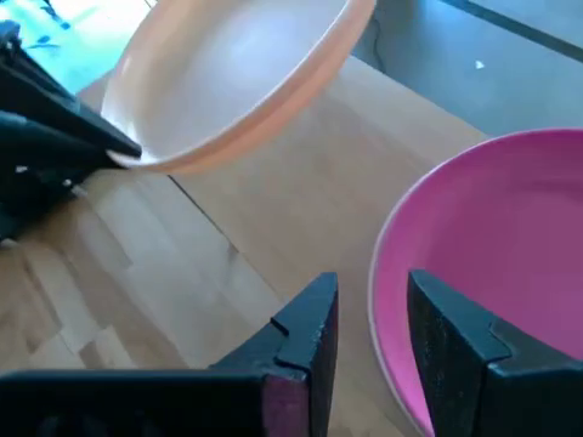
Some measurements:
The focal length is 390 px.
Seen through the front of a slide of this image, which side holds the magenta plate near (559, 222), left or right?
[A] right
[B] left

[A] right

Trimming one side off the image so that the part of the magenta plate near (559, 222) is cut out, which side goes, the right or left?
[A] left
[B] right

[B] right

